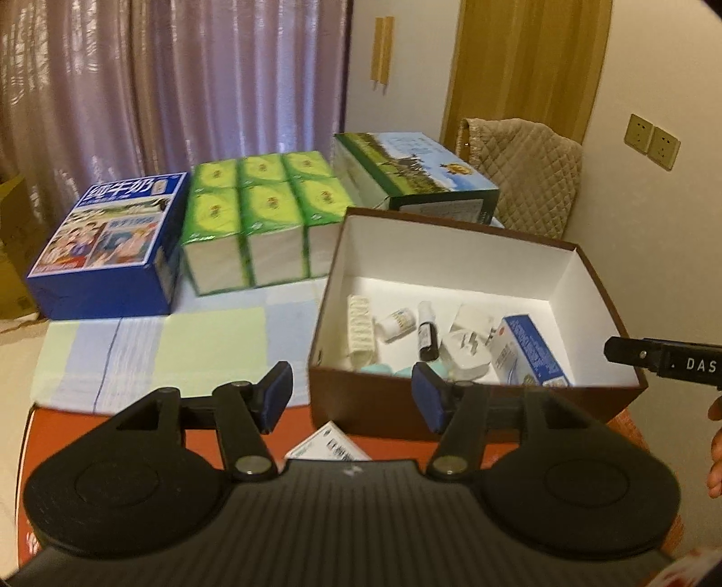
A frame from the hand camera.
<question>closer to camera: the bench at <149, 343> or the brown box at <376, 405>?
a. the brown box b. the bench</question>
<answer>a. the brown box</answer>
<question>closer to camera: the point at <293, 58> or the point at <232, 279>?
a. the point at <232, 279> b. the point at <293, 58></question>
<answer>a. the point at <232, 279></answer>
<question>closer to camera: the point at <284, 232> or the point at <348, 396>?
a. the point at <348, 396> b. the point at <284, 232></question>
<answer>a. the point at <348, 396></answer>
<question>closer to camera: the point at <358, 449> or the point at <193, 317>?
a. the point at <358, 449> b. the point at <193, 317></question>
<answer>a. the point at <358, 449></answer>
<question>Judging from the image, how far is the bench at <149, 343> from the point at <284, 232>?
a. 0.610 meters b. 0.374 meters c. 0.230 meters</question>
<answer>c. 0.230 meters</answer>
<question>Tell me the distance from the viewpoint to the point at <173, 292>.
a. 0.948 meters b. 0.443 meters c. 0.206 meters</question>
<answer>b. 0.443 meters</answer>
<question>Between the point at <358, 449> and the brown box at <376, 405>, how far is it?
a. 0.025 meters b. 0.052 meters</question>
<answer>b. 0.052 meters</answer>
